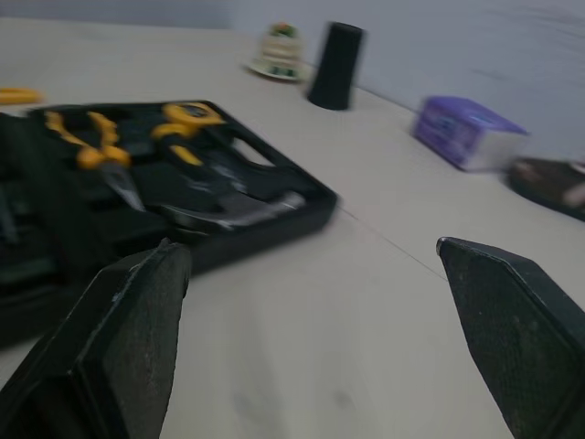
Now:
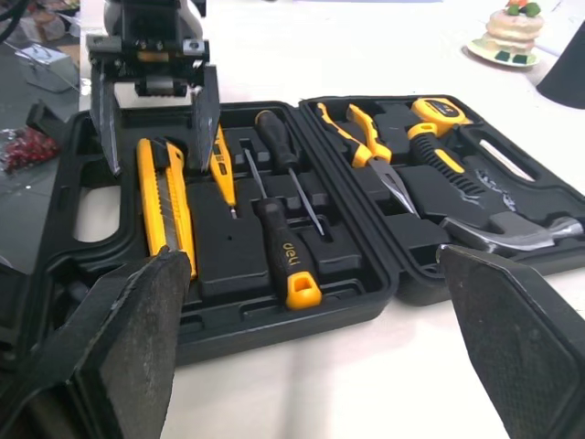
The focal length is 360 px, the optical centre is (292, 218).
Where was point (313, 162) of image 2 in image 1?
[25, 170]
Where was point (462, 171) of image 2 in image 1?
[201, 164]
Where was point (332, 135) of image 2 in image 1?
[54, 142]
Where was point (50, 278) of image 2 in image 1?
out of view
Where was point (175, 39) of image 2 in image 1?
out of view
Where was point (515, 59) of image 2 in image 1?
[287, 74]
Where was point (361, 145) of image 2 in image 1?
[90, 149]
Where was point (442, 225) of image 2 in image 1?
[162, 213]
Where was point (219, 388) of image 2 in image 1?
out of view
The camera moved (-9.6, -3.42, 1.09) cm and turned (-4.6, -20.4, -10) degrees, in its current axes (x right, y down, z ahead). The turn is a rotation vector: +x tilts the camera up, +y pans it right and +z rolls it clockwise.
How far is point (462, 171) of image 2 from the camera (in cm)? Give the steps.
In image 1: (201, 164)
Lens distortion: small
With the camera's turn undone = (201, 164) rotated by (4.6, 20.4, 10) degrees = (343, 131)
Parallax in x = 343 - 462 = -119 px
Pixels from centre = 343 - 292 = 51 px
Depth = (focal length · move right - pixels from centre · move ahead) / parallax = (360 · (-9.6) - 51 · 1.09) / (-119) = (-3456 - 55.59) / (-119) = -3511.59 / (-119) = 29.5 cm
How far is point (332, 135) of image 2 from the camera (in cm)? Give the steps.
In image 1: (54, 142)
Lens distortion: small
With the camera's turn undone = (54, 142) rotated by (4.6, 20.4, 10) degrees = (221, 99)
Parallax in x = 221 - 332 = -111 px
Pixels from centre = 221 - 292 = -71 px
Depth = (focal length · move right - pixels from centre · move ahead) / parallax = (360 · (-9.6) - (-71) · 1.09) / (-111) = (-3456 - (-77.39)) / (-111) = -3378.61 / (-111) = 30.4 cm
